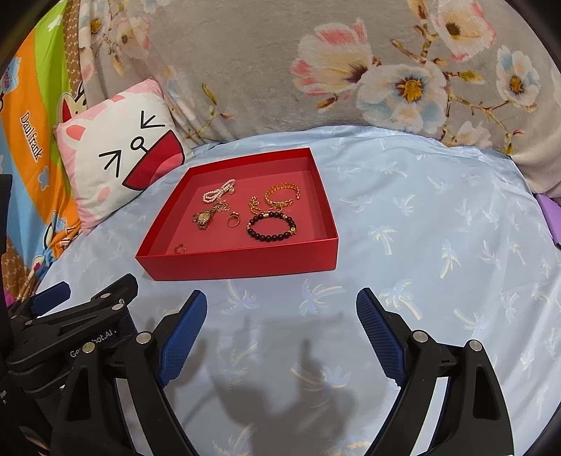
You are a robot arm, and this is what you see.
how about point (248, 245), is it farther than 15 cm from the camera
Yes.
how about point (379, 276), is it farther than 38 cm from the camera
No.
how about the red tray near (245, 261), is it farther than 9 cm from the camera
Yes.
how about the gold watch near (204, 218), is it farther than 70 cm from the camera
No.
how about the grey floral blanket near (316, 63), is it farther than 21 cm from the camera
Yes.
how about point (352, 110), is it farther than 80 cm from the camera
No.
